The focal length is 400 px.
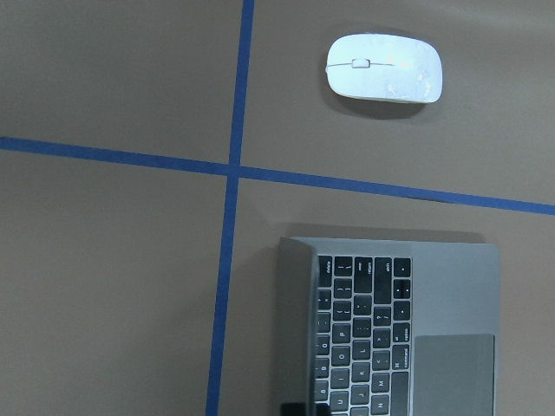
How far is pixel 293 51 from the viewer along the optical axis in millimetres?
359

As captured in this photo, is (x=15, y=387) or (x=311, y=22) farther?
(x=311, y=22)

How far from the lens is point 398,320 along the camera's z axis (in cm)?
31.5

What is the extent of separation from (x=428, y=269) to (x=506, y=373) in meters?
0.15

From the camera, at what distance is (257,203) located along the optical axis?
344 mm

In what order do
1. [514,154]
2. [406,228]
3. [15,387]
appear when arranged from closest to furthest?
1. [15,387]
2. [406,228]
3. [514,154]

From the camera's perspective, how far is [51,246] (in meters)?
0.31

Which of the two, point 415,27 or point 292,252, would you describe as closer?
point 292,252

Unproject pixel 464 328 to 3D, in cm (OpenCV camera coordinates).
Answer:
(16.3, 10.3, 35.0)

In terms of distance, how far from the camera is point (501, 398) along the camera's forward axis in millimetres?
383

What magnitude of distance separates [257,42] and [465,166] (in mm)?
227

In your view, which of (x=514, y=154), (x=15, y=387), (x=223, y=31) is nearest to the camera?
(x=15, y=387)

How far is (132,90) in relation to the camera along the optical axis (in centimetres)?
32.7

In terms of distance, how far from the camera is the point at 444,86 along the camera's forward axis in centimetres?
38.8

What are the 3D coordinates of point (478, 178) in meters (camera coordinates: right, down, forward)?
(0.195, -0.031, 0.391)

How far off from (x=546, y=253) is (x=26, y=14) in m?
0.52

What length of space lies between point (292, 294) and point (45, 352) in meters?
0.19

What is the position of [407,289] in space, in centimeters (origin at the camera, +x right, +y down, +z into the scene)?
(10.4, 6.4, 32.2)

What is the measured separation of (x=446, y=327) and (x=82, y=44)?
37.8 centimetres

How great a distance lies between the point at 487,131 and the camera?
396 mm

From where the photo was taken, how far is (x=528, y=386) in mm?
391

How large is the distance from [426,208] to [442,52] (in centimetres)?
15.3

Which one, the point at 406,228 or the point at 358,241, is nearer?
the point at 358,241
